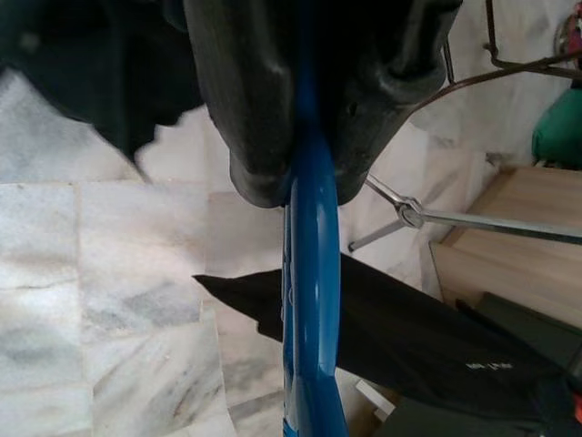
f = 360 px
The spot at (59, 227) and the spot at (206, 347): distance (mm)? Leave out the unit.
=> 508
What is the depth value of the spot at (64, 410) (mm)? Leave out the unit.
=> 844
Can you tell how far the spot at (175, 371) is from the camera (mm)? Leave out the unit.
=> 982
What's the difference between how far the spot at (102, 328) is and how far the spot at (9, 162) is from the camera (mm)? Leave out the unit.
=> 177
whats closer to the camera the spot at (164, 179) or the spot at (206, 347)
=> spot at (164, 179)
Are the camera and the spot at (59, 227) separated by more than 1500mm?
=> No.
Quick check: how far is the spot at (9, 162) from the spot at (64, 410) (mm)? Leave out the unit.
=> 588
